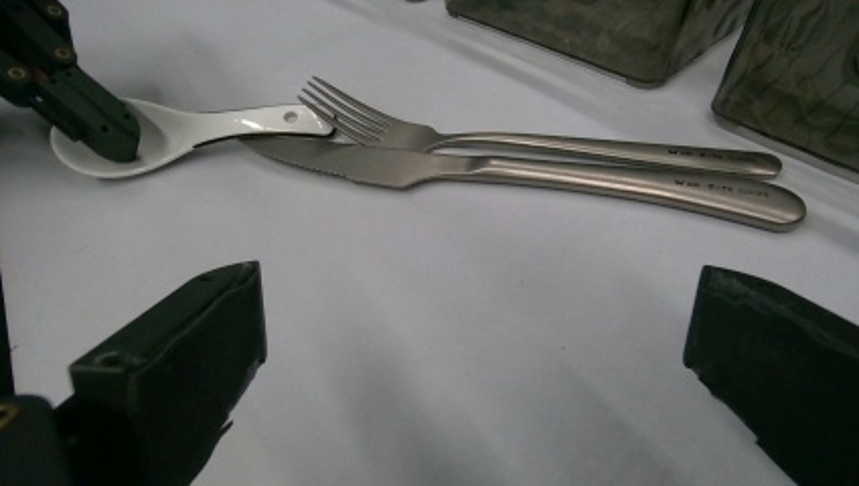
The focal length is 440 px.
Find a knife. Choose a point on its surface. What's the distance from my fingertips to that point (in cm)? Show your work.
Where the fingertips would meet: at (463, 268), depth ≈ 11.2 cm
Knife: at (746, 201), depth ≈ 14.5 cm
Forward = object depth − fingertip depth = 14.5 − 11.2 = 3.3 cm
Right of the fingertips ≈ 9.7 cm
Down from the fingertips ≈ -2.0 cm
Total distance = √(forward² + right² + down²) = √(3.3² + 9.7² + (-2.0)²) = 10.4 cm
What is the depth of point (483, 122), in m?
0.201
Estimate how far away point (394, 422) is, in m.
0.122
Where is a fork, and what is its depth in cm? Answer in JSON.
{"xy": [371, 126], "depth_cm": 20.7}
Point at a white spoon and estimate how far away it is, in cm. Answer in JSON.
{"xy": [177, 130], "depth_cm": 21.7}
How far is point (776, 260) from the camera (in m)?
0.134
